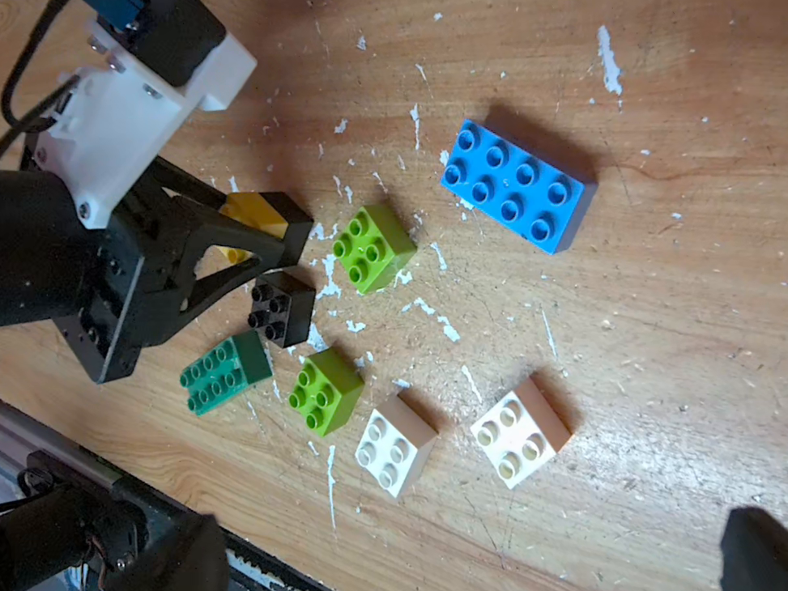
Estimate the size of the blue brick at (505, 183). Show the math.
Actual size: about 6.6 cm
Opposite edges: (451, 155), (579, 223)
Size in pixels = sqrt((579 - 451)^2 + (223 - 155)^2) = 145 px
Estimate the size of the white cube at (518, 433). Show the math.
Actual size: about 3.6 cm
Opposite edges: (488, 457), (551, 409)
Size in pixels = sqrt((551 - 488)^2 + (457 - 409)^2) = 79 px
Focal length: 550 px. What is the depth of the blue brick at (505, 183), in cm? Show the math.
Depth = focal length * actual size / size in pixels = 550 * 6.6 / 145 = 25.0 cm
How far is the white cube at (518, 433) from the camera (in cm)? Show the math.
Depth = focal length * actual size / size in pixels = 550 * 3.6 / 79 = 25.1 cm
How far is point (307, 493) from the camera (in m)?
0.348
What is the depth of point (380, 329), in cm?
30.8
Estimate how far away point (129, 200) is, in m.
0.238
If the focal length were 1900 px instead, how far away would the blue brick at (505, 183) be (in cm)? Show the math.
Depth = focal length * actual size / size in pixels = 1900 * 6.6 / 145 = 86.5 cm
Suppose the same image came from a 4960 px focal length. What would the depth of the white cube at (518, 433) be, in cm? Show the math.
Depth = focal length * actual size / size in pixels = 4960 * 3.6 / 79 = 226.0 cm
